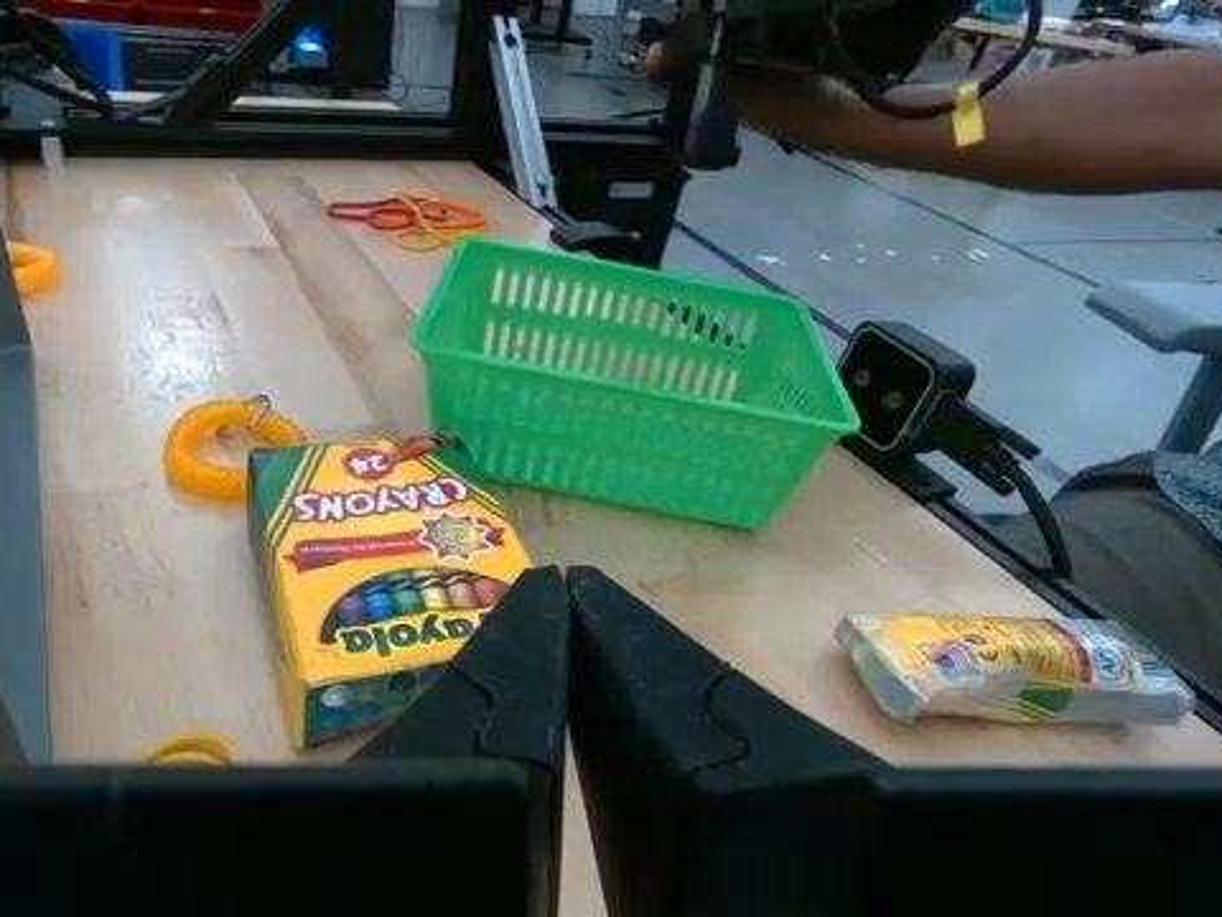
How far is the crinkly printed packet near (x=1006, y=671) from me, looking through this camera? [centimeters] 24.0 cm
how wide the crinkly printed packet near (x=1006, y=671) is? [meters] 0.031 m
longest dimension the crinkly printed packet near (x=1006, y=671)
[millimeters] 101 mm
